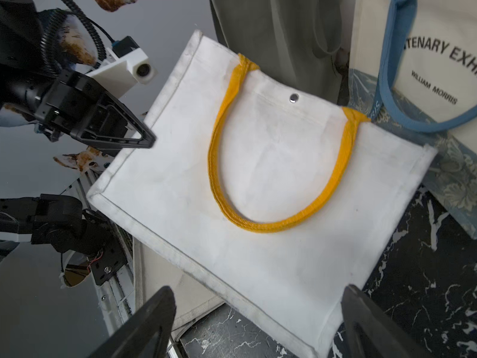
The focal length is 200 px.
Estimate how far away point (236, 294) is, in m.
0.210
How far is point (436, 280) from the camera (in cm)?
28.3
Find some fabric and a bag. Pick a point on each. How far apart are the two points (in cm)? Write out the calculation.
Fabric: pixel (284, 34), depth: about 27.4 cm
Bag: pixel (282, 275), depth: about 20.5 cm
Difference across the image: about 27.8 cm
Depth difference = 27.4 - 20.5 = 6.9 cm
Straight-line distance = sqrt(difference across the image^2 + depth difference^2) = sqrt(27.8^2 + 6.9^2) = 28.6 cm
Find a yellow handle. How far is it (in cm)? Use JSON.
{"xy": [356, 117], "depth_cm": 21.3}
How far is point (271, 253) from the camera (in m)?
0.211
